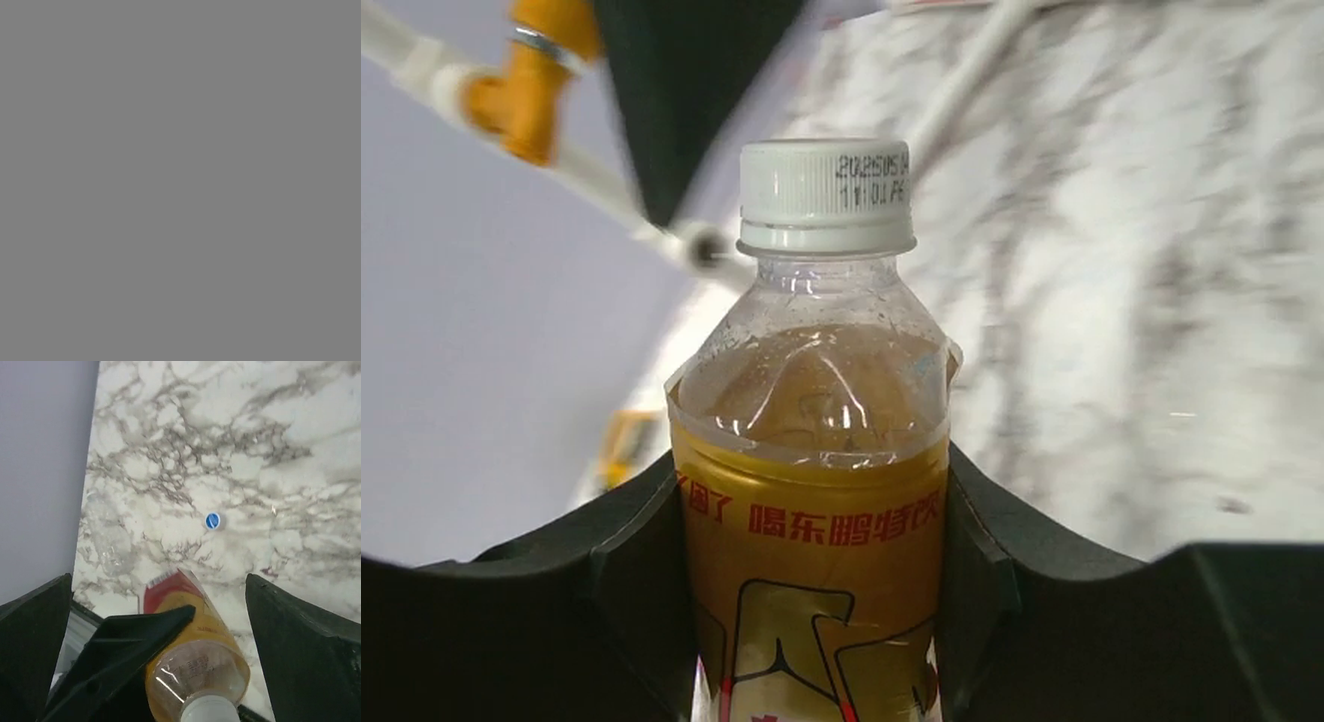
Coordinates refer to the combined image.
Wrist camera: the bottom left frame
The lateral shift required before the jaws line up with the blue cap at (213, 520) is 78 millimeters right.
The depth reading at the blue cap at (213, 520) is 475 millimeters.
